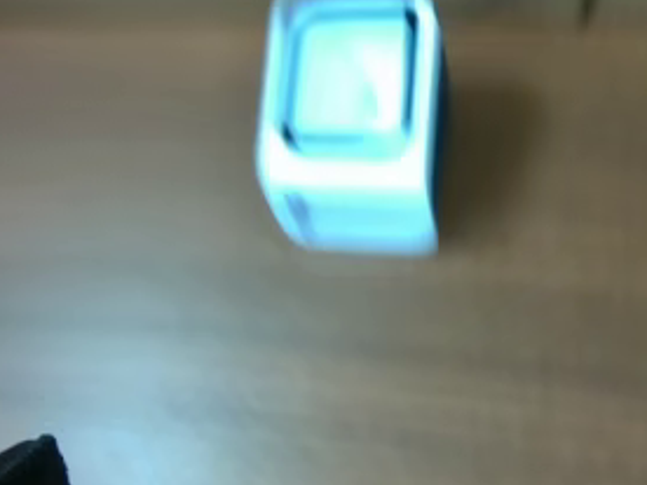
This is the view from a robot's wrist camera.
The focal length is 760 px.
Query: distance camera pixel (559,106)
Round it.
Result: 42 cm.
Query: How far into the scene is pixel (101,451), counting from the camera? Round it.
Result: 41 cm.
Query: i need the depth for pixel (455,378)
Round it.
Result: 37 cm.
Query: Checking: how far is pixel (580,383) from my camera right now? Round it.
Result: 35 cm.
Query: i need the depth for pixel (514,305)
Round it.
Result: 38 cm.
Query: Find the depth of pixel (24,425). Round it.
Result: 43 cm.
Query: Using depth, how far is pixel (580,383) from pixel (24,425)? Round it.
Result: 29 cm.
